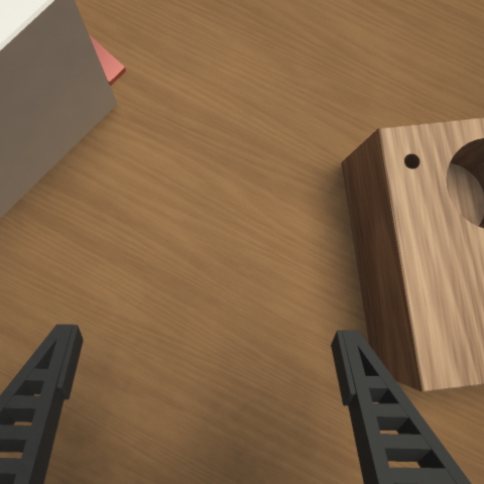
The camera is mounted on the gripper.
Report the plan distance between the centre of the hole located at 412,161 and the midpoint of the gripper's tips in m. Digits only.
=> 0.09
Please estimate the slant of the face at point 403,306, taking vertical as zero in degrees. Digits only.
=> 2
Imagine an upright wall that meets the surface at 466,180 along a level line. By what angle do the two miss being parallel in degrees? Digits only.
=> 90
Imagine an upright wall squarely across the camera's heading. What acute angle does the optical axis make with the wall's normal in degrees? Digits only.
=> 81
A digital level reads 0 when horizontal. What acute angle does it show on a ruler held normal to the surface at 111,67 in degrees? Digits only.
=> 90
